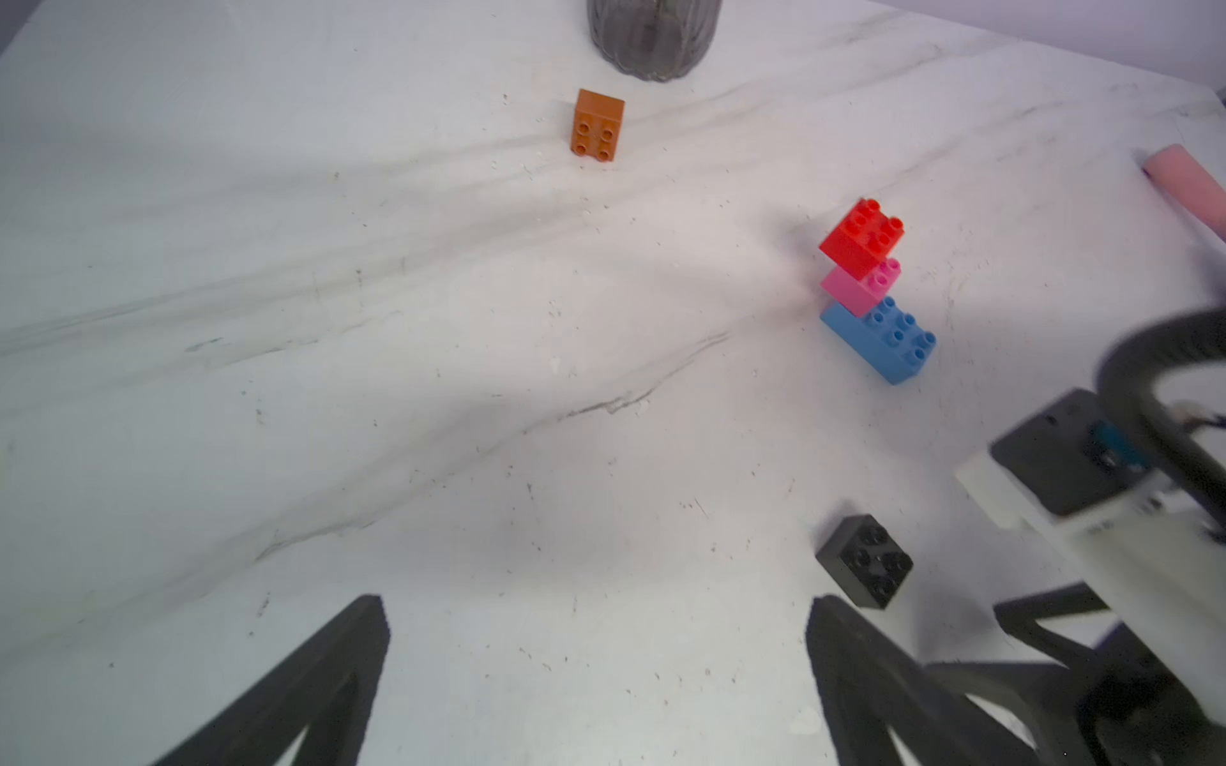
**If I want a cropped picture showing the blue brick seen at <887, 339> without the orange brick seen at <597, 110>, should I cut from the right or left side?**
left

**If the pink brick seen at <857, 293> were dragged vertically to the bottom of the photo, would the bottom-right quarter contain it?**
yes

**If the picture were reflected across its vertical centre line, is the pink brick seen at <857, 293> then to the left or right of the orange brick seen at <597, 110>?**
left

